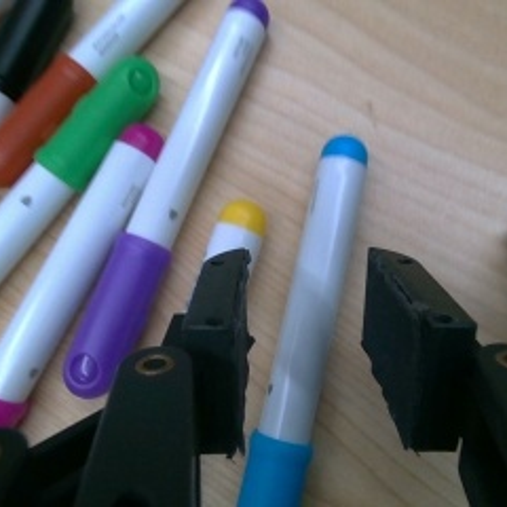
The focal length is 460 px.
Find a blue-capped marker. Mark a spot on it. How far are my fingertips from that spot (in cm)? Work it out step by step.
Where the fingertips would meet: at (303, 280), depth: about 11.2 cm
Blue-capped marker: at (279, 459), depth: about 11.8 cm
Ahead = object depth - fingertip depth = 11.8 - 11.2 = 0.6 cm
Right of the fingertips: about -0.6 cm
Down from the fingertips: about 4.7 cm
Distance = sqrt(ahead^2 + right^2 + down^2) = sqrt(0.6^2 + (-0.6)^2 + 4.7^2) = 4.8 cm
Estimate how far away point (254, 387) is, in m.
0.136
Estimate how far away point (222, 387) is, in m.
0.073
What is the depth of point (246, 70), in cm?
14.8
